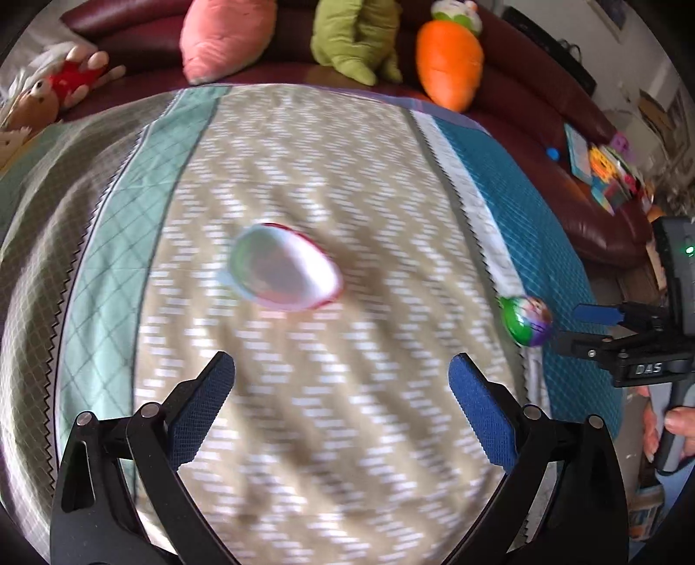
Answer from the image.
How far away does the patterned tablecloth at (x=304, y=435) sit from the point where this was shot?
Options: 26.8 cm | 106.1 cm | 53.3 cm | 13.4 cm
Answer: 13.4 cm
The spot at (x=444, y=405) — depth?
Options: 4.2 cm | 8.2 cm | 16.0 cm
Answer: 16.0 cm
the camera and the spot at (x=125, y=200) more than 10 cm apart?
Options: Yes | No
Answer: Yes
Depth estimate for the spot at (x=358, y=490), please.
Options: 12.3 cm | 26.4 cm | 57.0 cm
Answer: 12.3 cm
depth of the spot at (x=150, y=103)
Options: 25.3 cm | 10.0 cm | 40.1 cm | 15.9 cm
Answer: 25.3 cm
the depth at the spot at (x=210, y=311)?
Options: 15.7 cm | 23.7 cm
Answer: 15.7 cm
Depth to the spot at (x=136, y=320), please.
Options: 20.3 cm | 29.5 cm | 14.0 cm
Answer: 14.0 cm
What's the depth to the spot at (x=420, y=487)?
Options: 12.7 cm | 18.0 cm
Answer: 12.7 cm
